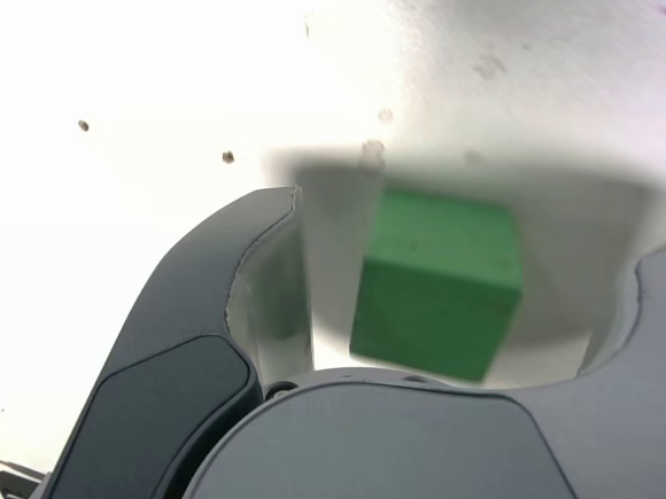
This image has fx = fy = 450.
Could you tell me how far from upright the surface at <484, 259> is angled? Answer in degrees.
0
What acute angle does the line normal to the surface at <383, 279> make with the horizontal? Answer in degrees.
82
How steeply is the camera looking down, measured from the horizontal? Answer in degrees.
53
